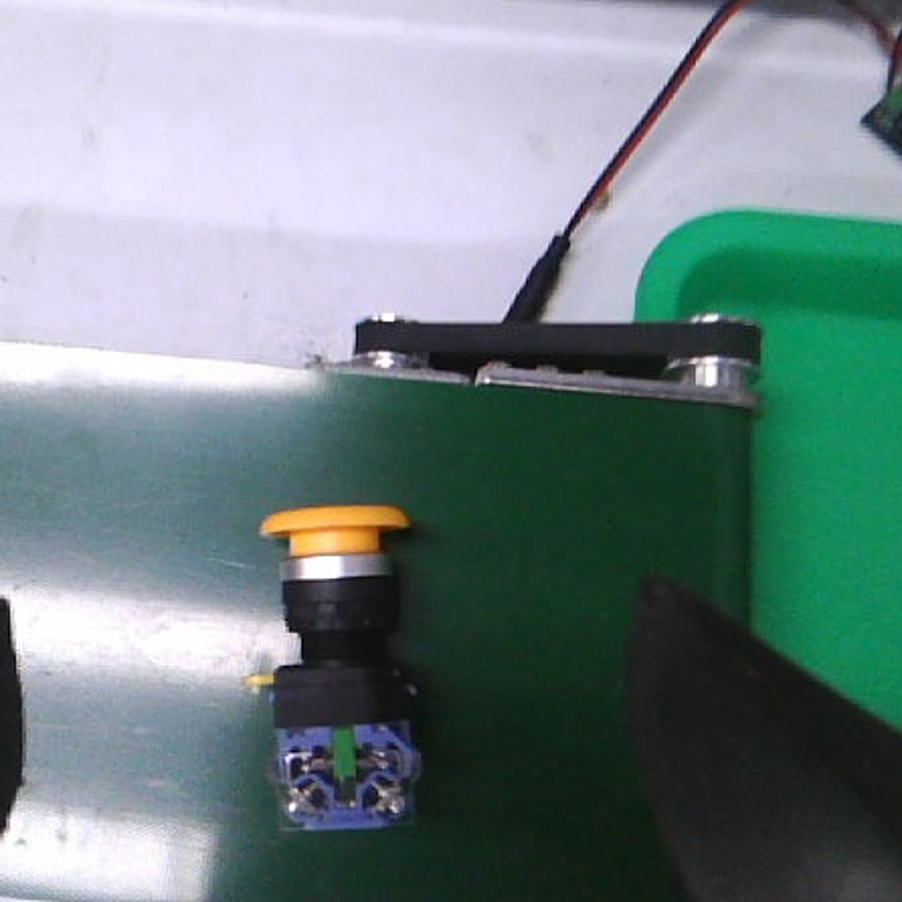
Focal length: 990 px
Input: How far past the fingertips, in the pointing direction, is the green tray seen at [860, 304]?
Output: 23.3 cm
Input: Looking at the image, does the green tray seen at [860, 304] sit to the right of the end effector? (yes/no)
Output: Yes
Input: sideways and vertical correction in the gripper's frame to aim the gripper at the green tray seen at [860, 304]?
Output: Right by 18.0 cm, down by 2.0 cm
